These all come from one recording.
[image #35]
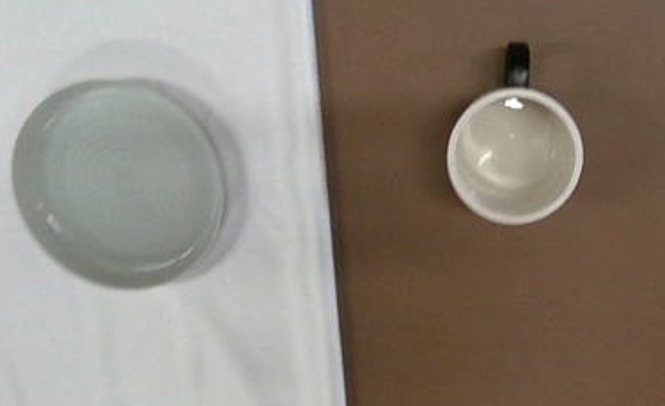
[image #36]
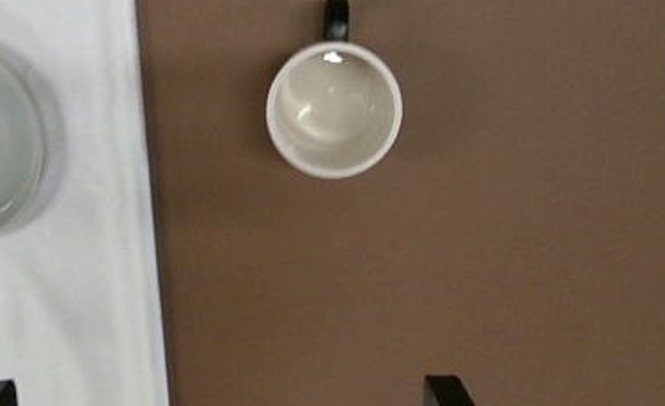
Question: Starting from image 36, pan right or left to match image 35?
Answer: Left.

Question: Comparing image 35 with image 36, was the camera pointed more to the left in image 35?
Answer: Yes.

